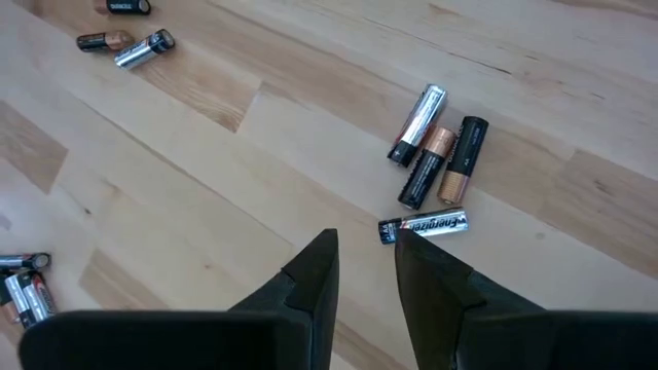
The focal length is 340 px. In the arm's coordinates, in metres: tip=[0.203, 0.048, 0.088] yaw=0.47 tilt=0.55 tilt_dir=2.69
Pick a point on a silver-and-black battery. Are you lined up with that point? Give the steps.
Silver-and-black battery: pixel (424, 225)
Going straight down, the gripper lands at: (407, 230)
Gap right in the picture ≈ 0.011 m
Gap up in the picture ≈ 0.004 m
Picture right, in the arm's axes = (cos(yaw), sin(yaw)) = (cos(0.47), sin(0.47)) = (0.892, 0.453)
Picture up, in the arm's axes = (-sin(yaw), cos(yaw)) = (-0.453, 0.892)
Move = gap right × picture right + gap up × picture up = 0.011 × (0.892, 0.453) + 0.004 × (-0.453, 0.892) = (0.008, 0.009) m
Goal = tip + move = (0.203, 0.048) + (0.008, 0.009) = (0.211, 0.057) m
Length of the move = √(0.008² + 0.009²) = 0.012 m
Lined up (within 0.02 m)? 0.012 < 0.02, so yes
